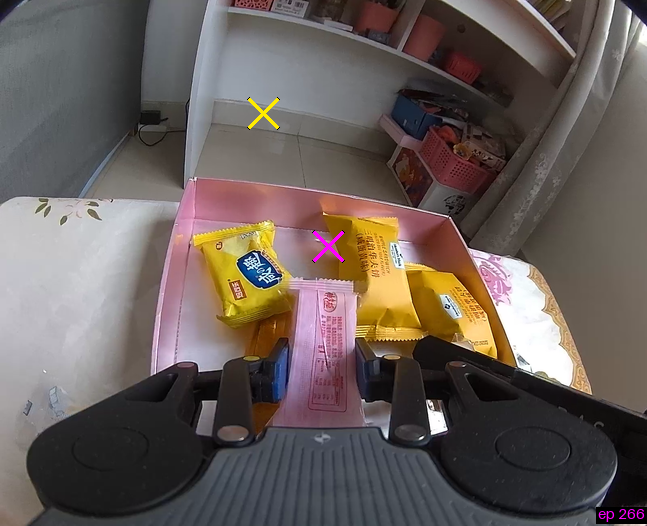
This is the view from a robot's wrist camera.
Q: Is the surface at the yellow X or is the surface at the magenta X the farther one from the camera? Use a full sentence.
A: Comparing how far the surface at the yellow X and the surface at the magenta X are from the camera, the farther is the surface at the yellow X.
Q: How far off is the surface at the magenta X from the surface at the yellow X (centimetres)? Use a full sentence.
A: The 3D distance between the surface at the yellow X and the surface at the magenta X comes to 89.4 cm.
